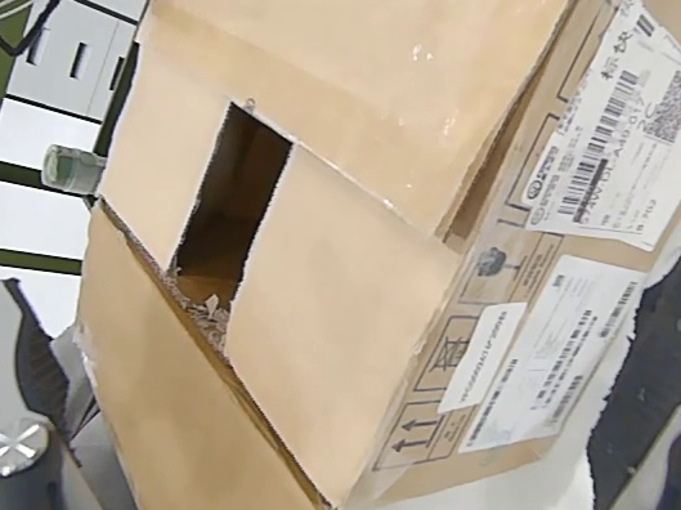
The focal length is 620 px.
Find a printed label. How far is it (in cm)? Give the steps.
Location: (644, 122)
Opposite edges: (583, 235), (680, 47)
Apparent size = √((680 - 583)² + (235 - 47)²) = 212 px
Physical size ≈ 8.0 cm
Depth = focal length · physical size / apparent size = 620 · 8.0 / 212 = 23.4 cm
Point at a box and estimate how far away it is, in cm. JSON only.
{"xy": [420, 122], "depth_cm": 22.1}
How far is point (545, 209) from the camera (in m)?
0.222
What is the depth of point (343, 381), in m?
0.239
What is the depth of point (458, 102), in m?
0.210
